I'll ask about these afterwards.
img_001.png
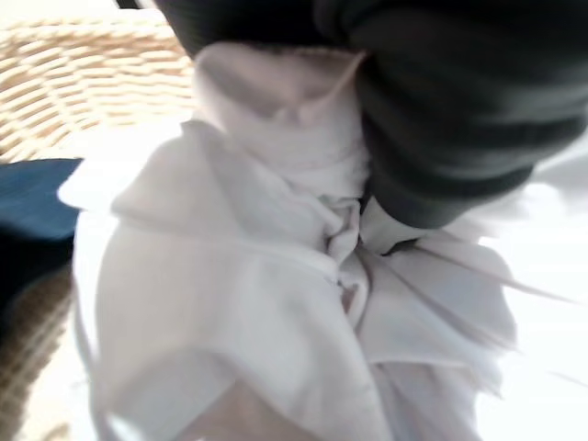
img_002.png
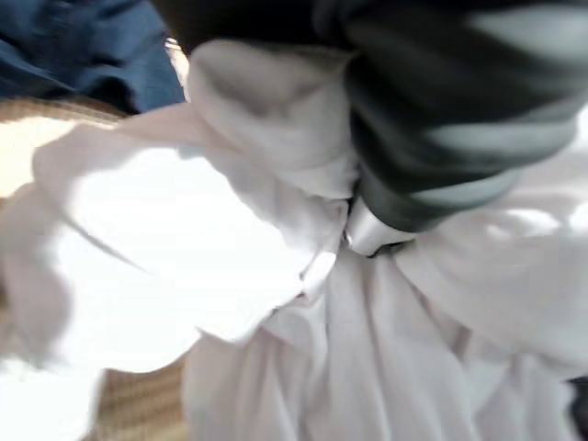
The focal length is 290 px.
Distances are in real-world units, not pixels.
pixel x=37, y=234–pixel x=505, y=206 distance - 133 mm.
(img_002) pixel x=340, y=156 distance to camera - 74 mm.
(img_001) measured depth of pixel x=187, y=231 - 96 mm.
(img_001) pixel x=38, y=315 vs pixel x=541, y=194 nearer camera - Pixel x=541, y=194.
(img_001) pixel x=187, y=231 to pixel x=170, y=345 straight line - 37 mm.
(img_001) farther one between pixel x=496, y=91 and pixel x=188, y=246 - Pixel x=188, y=246.
